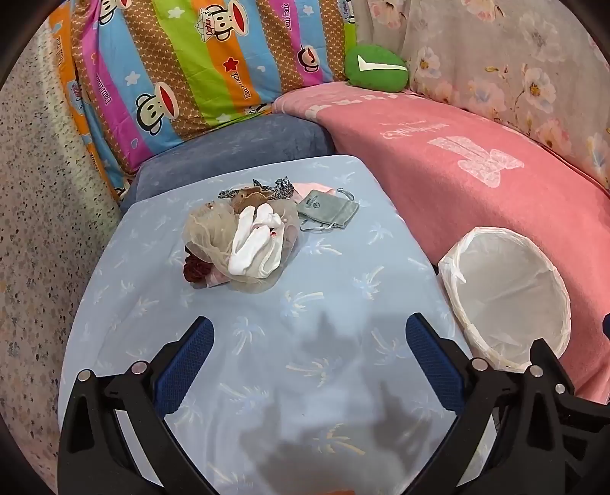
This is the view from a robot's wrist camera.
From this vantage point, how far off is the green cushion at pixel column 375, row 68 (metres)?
0.914 m
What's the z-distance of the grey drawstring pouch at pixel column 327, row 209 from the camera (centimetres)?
39.3 cm
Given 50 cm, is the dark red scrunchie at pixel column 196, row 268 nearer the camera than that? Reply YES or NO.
YES
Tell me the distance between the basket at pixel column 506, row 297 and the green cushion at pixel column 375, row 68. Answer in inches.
46.5 in
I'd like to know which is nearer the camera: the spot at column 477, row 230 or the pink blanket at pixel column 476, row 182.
the spot at column 477, row 230
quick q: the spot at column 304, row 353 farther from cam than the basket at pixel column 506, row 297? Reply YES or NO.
NO
